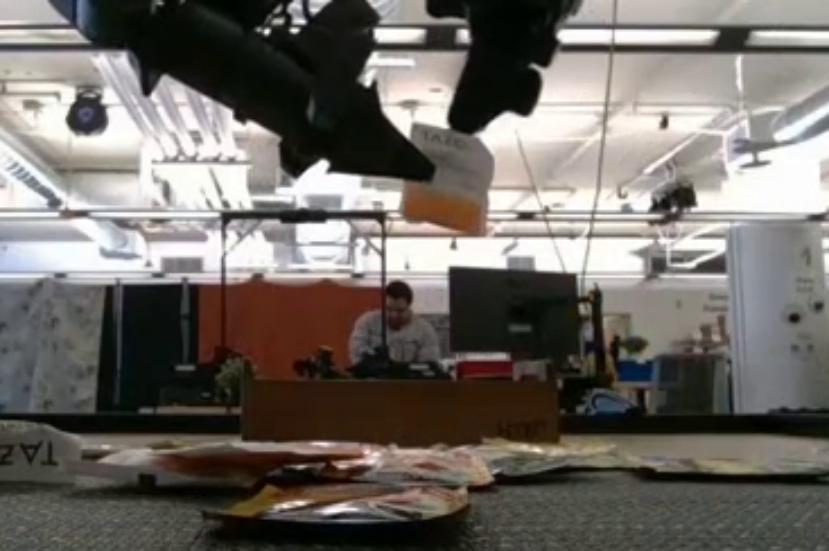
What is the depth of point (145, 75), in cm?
49.6
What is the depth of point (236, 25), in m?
0.500
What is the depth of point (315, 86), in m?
0.433
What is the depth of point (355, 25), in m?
0.438
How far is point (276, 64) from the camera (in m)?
0.497
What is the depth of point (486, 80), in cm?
52.5
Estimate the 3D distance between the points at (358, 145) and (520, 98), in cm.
15.7
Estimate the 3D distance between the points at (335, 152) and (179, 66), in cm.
12.3
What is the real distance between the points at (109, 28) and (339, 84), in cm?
17.9
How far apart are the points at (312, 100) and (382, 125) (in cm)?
9.4
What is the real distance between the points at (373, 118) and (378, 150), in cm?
2.2
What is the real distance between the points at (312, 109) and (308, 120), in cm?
2.1
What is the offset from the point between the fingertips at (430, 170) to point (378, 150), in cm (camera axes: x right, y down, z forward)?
-3.9, -1.1, -1.8
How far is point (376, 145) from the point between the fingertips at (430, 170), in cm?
4.6
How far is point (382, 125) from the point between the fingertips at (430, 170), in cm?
4.9
